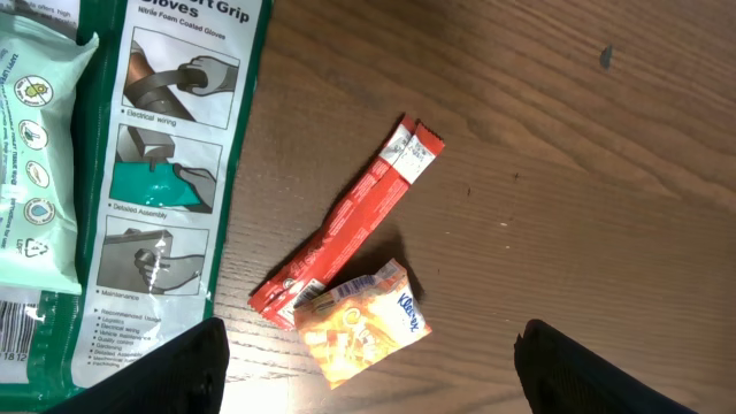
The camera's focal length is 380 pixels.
gripper-frame offset to the pale green pack at pixel (44, 61)?
A) left: 14 centimetres / down: 6 centimetres / forward: 10 centimetres
B) left: 14 centimetres / up: 6 centimetres / forward: 10 centimetres
C) right: 14 centimetres / down: 6 centimetres / forward: 10 centimetres
D) right: 14 centimetres / up: 6 centimetres / forward: 10 centimetres
Answer: B)
How far left/right must the TCP travel to sit in line with the barcode at pixel (16, 321)?
A) left: 18 centimetres
B) right: 18 centimetres
Answer: A)
Does the TCP fall short of the barcode at pixel (16, 321) after 20 centimetres along its heading?
A) No
B) Yes
Answer: A)
